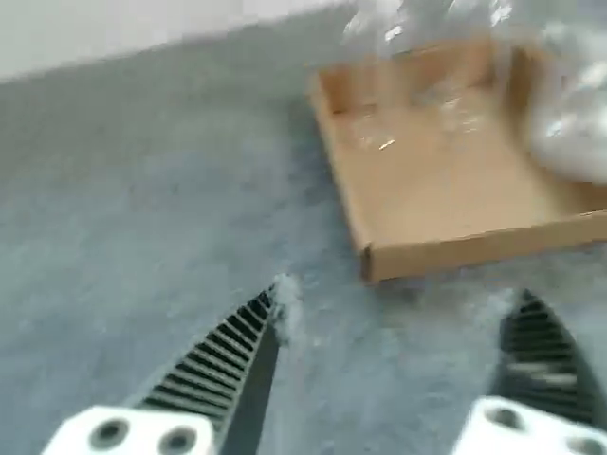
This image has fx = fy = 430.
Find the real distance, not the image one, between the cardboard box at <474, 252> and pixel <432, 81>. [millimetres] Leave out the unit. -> 148
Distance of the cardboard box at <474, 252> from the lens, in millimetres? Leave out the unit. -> 233
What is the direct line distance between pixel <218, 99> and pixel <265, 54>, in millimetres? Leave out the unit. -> 67
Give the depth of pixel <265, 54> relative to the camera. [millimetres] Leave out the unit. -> 393
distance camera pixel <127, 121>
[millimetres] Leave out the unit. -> 363
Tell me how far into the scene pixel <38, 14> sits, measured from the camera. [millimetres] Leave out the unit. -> 379
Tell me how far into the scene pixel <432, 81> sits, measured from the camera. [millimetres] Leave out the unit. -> 318
